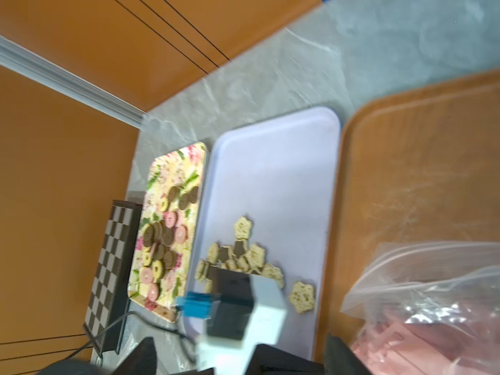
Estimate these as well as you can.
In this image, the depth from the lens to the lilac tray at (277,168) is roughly 32.5 centimeters.
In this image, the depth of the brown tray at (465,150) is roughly 19.3 centimeters.
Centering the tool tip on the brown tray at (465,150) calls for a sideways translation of 17.7 centimeters to the right.
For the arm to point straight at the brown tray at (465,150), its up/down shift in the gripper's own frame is 4.2 centimeters up.
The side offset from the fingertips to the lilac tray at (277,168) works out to 4.6 centimeters to the right.
